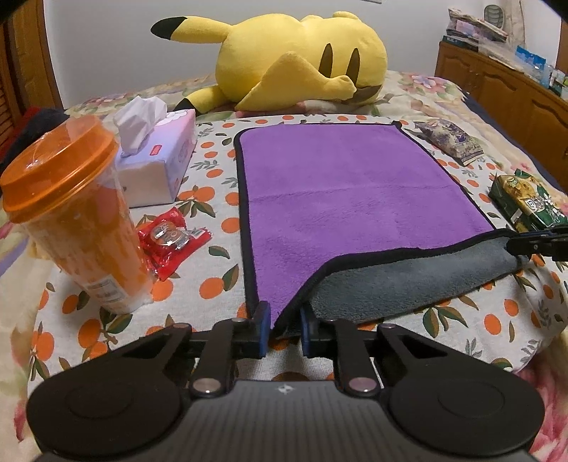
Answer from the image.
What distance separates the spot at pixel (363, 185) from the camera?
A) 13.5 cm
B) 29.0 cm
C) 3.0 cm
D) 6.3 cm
B
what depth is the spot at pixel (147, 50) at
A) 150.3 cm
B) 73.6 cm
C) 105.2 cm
C
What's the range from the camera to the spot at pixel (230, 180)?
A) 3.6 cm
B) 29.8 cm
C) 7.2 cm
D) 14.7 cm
B
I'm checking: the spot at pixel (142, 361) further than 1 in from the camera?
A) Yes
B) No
A
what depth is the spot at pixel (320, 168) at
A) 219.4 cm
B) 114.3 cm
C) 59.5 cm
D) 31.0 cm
D
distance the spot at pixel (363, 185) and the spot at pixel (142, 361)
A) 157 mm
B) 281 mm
B
